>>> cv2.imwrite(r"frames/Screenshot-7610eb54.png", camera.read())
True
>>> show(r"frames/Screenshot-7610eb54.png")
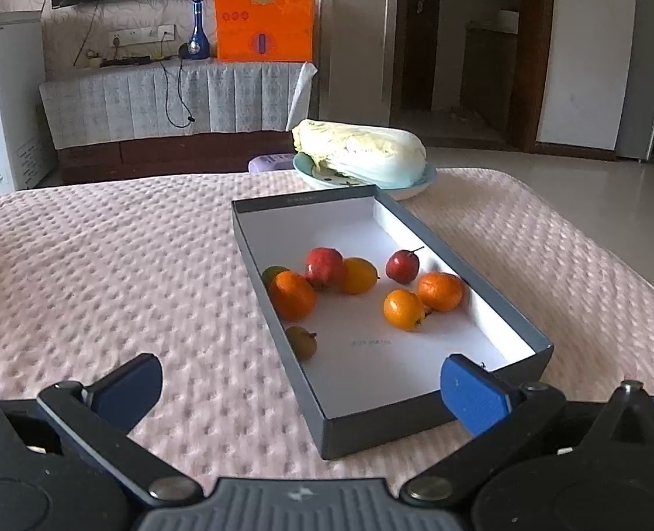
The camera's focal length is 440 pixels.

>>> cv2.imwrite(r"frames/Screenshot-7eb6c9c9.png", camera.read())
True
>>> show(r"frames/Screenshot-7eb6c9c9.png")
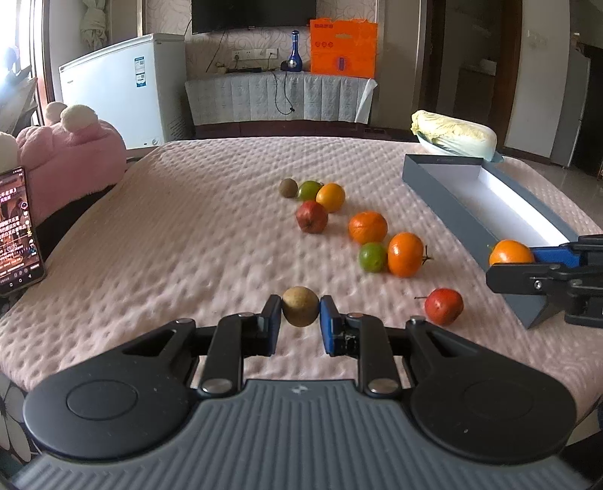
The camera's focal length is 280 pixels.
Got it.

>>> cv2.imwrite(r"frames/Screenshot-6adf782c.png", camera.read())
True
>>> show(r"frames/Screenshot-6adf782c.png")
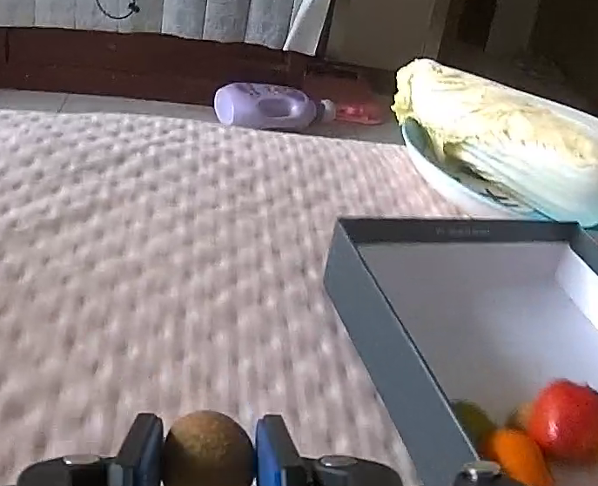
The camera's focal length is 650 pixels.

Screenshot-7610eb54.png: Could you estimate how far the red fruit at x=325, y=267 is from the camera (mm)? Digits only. 363
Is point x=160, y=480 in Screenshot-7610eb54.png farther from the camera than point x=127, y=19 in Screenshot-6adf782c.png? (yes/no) No.
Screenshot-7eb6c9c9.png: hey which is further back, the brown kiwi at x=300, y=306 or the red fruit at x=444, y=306 red fruit
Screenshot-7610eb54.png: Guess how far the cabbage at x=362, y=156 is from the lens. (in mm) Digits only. 579
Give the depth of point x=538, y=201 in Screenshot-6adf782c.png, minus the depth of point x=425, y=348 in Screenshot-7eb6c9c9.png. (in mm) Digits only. 390
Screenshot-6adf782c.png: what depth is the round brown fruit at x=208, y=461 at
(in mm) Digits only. 132
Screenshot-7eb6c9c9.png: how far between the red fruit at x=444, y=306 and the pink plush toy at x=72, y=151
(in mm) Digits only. 478
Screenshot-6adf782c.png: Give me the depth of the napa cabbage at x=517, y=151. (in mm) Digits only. 458
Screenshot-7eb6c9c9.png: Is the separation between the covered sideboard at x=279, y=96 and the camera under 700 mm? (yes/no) No.
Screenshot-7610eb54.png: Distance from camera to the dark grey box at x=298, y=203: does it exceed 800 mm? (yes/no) No.
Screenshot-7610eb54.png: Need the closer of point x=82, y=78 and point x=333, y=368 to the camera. point x=333, y=368
